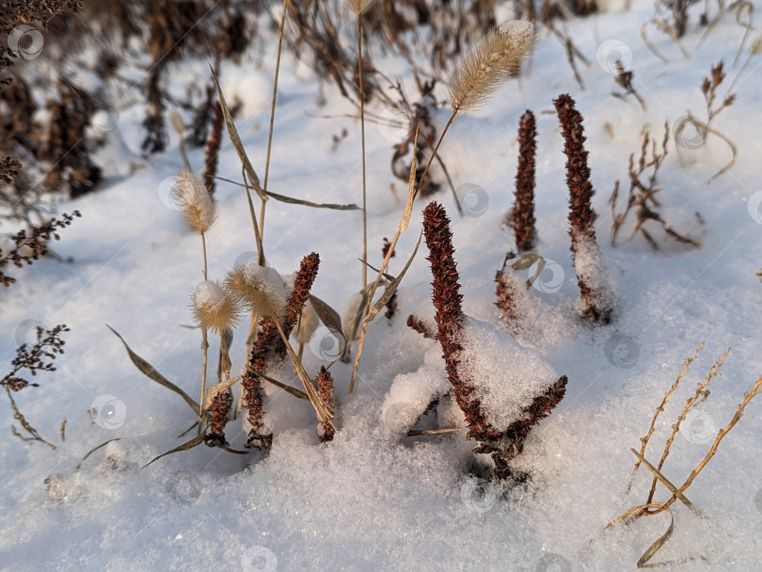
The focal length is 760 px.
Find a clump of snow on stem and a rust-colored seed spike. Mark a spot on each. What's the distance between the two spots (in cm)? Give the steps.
Clump of snow on stem: pixel (501, 373), depth ≈ 29.3 cm
Rust-colored seed spike: pixel (452, 315), depth ≈ 28.4 cm
Offset across the image ≈ 3.0 cm
Depth offset = 29.3 - 28.4 = 0.9 cm
Straight-line distance = √(offset across the image² + depth offset²) = √(3.0² + 0.9²) = 3.1 cm
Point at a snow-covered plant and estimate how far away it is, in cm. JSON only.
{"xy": [485, 360], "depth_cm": 29.3}
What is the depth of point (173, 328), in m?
0.400
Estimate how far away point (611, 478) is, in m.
0.288
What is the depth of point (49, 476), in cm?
31.9
